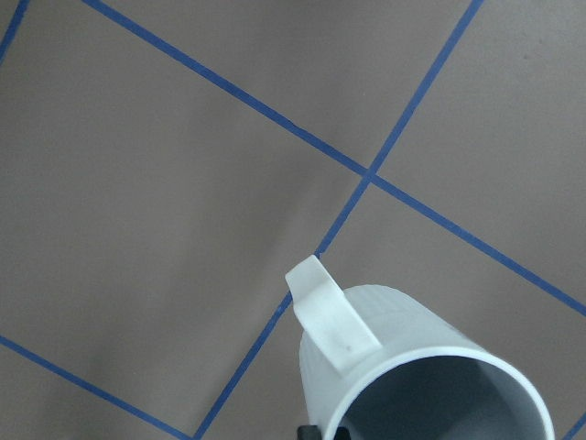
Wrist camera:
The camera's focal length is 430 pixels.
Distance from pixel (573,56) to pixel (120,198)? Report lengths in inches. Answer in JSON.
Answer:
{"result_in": 19.9}
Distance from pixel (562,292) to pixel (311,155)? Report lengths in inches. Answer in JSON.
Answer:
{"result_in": 13.0}
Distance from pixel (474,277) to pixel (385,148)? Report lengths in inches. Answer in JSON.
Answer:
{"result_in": 7.1}
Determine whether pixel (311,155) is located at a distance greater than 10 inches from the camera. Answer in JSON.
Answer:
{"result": true}
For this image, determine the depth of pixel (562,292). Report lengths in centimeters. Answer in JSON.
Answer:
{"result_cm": 49.1}
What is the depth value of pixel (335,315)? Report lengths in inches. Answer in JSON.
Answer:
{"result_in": 6.9}
